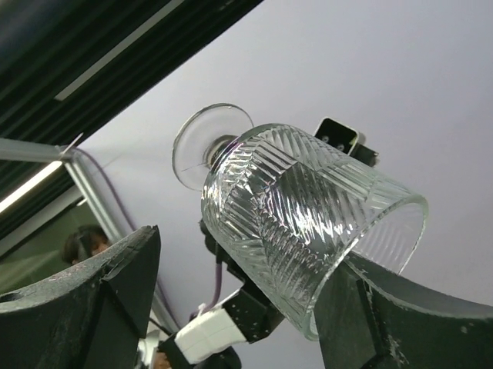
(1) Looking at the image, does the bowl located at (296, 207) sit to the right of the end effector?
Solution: Yes
